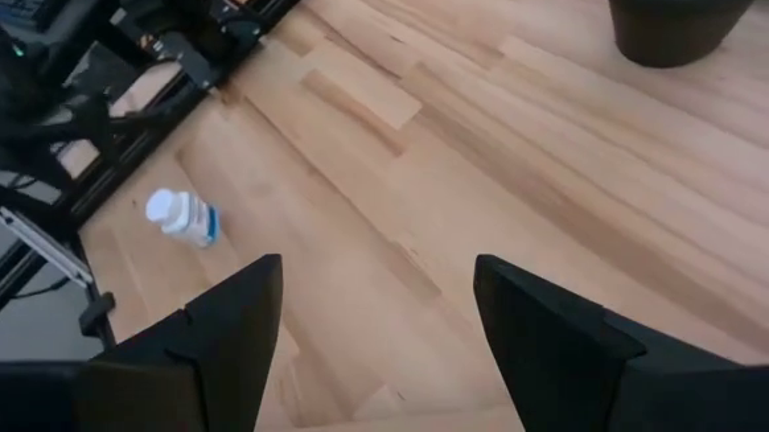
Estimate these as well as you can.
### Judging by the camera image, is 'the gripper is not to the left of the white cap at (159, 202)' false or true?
true

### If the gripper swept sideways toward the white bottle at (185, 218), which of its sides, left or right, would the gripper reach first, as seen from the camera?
right

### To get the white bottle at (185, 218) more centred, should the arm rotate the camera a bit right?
no

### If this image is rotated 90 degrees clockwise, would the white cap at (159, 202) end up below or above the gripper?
above

